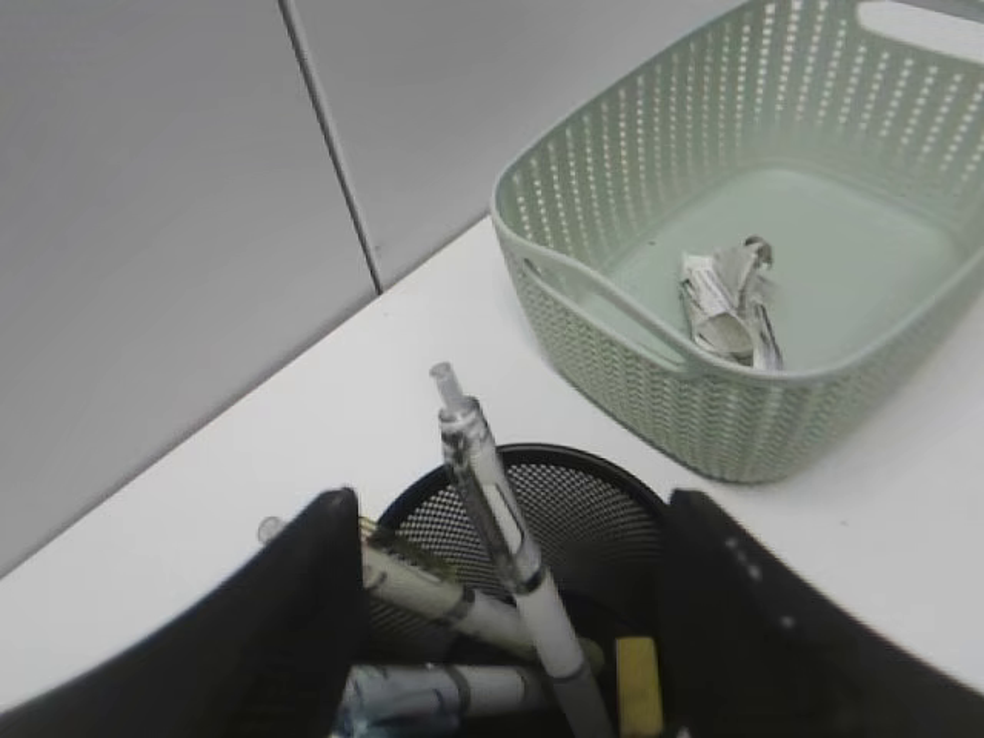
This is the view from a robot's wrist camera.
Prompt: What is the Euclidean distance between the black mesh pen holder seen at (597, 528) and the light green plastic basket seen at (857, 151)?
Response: distance from the black mesh pen holder seen at (597, 528) to the light green plastic basket seen at (857, 151) is roughly 0.276 m

